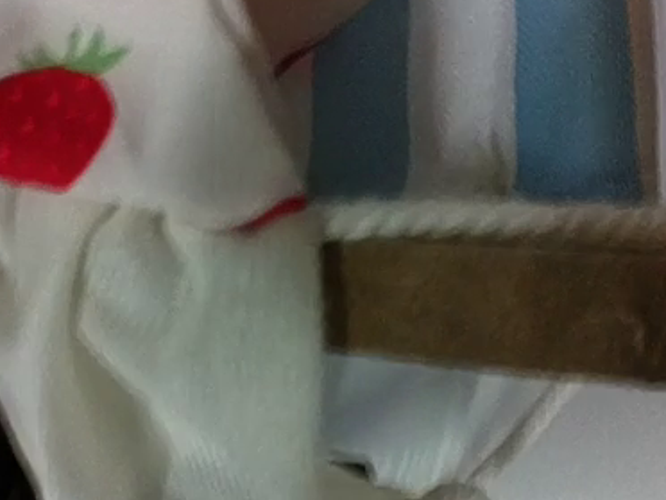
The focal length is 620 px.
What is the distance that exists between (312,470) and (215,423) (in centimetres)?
1.9

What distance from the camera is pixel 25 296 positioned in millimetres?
113

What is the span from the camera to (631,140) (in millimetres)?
135

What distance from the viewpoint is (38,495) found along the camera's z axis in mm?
112

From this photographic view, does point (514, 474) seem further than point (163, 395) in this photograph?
Yes

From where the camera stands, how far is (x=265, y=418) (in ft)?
0.338

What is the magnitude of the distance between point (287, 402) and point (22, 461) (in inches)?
2.43

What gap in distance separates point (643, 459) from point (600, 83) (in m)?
0.102

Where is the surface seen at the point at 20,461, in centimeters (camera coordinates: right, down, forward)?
(-6.7, 4.5, 11.4)

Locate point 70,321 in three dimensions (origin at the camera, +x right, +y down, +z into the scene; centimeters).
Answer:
(-5.1, 1.4, 11.1)

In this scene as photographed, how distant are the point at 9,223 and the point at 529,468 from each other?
0.491ft

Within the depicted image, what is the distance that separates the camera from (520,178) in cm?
14.7

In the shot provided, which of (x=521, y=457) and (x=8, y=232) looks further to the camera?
(x=521, y=457)

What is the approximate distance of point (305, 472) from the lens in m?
0.100

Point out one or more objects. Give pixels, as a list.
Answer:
- blue-and-white striped mattress (555,27)

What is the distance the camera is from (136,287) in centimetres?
10.9

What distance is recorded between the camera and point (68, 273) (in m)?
0.111
